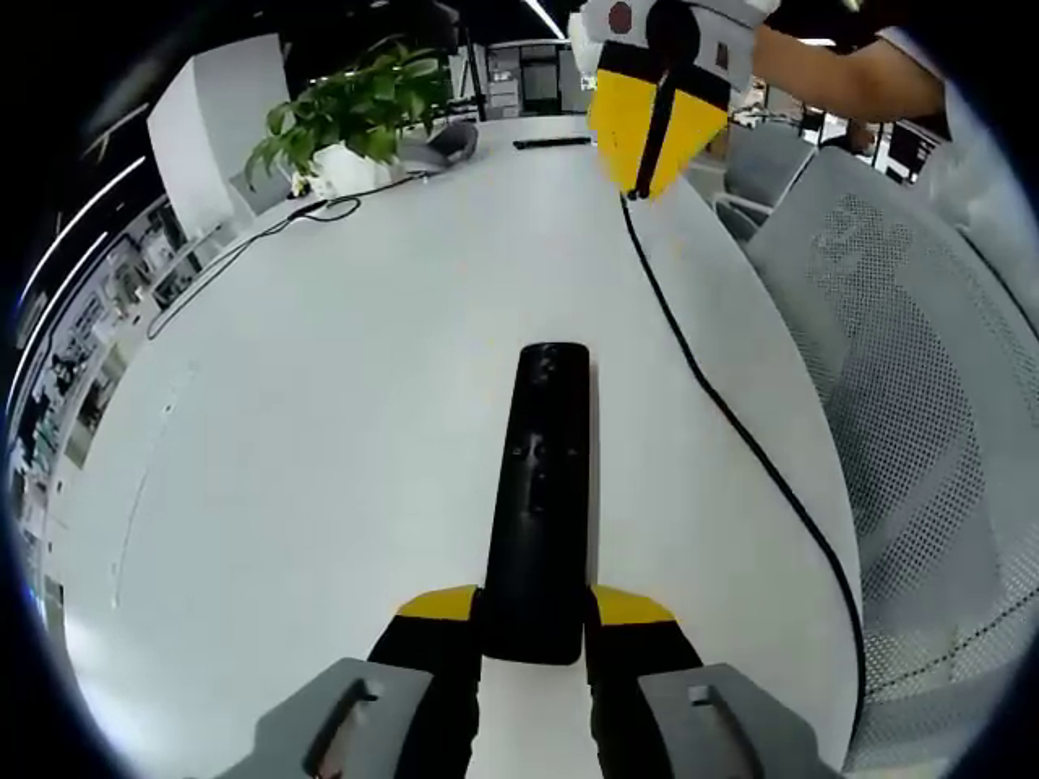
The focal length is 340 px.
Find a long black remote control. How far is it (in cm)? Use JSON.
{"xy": [531, 601], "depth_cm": 11.3}
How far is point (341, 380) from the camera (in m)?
0.202
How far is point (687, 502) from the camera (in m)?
0.144
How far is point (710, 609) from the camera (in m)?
0.116
